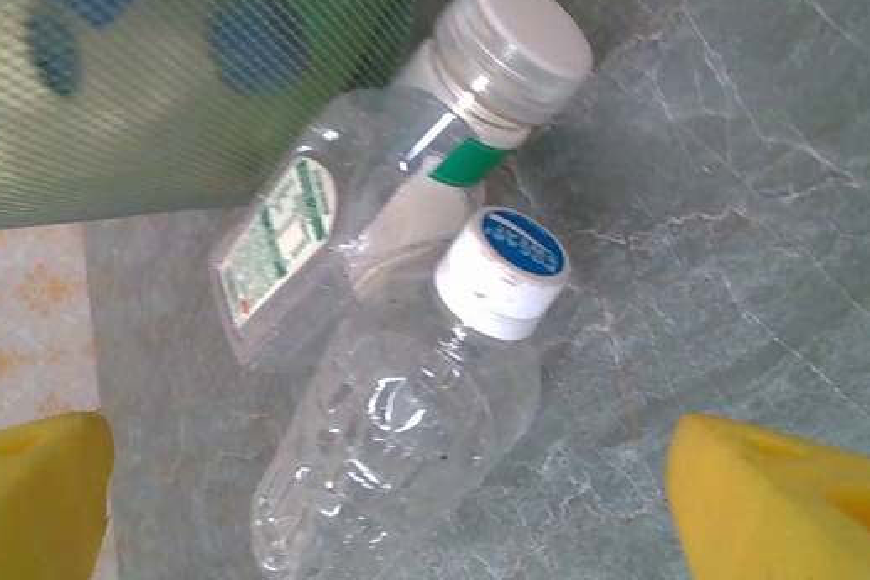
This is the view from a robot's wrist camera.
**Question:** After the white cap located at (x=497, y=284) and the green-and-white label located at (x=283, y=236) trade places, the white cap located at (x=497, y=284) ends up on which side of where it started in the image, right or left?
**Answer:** left

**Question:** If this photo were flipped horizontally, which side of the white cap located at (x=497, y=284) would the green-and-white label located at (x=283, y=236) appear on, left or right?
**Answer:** right

